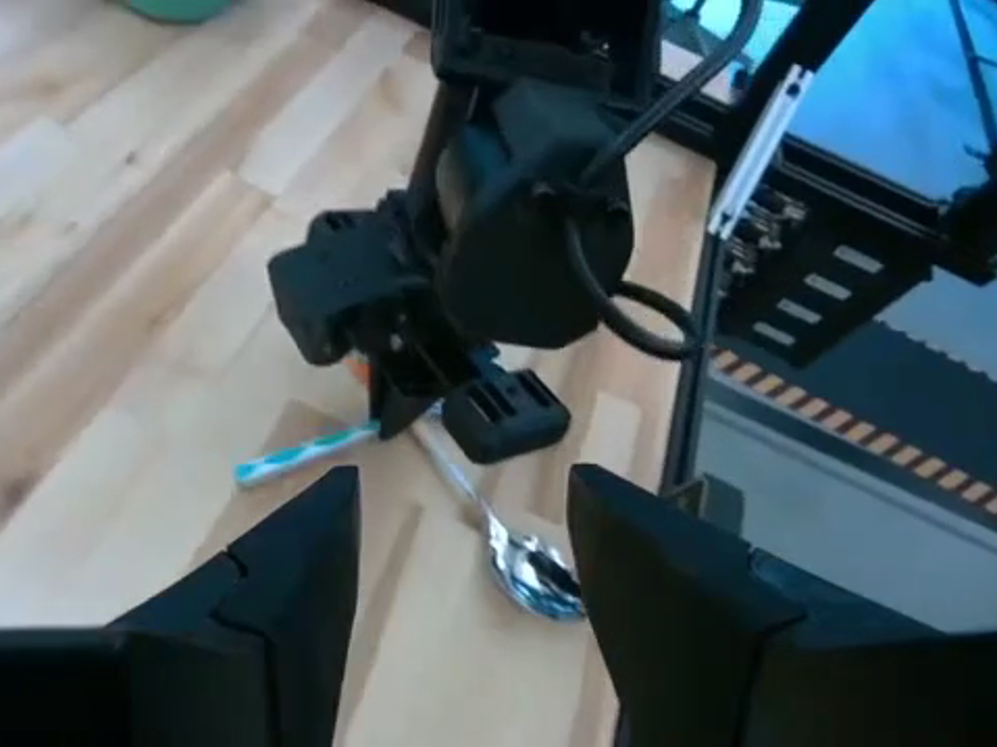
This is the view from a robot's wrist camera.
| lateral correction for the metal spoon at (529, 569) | right |
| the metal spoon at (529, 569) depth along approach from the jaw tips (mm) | 217 |
